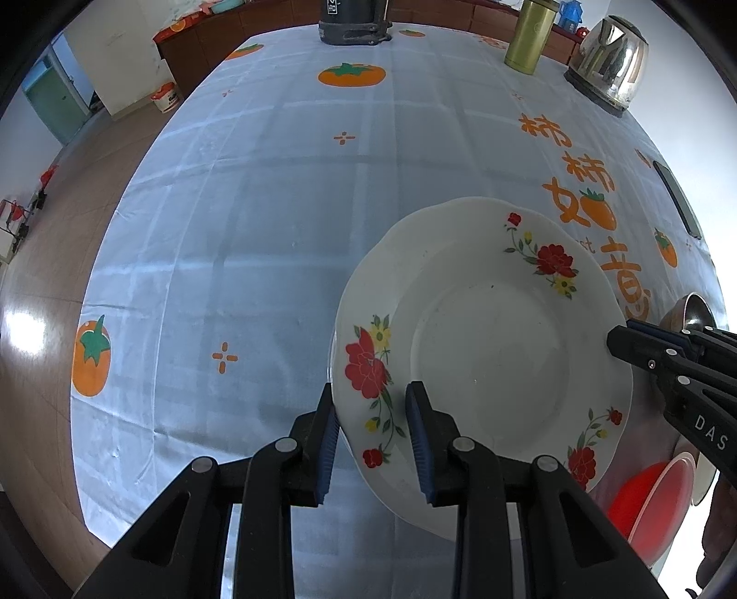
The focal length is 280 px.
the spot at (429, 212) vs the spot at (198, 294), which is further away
spot at (198, 294)
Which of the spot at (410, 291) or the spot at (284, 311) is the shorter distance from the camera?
spot at (410, 291)
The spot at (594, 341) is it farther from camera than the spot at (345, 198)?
nope
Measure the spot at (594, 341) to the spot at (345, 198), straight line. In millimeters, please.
207
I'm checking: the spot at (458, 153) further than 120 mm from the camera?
yep
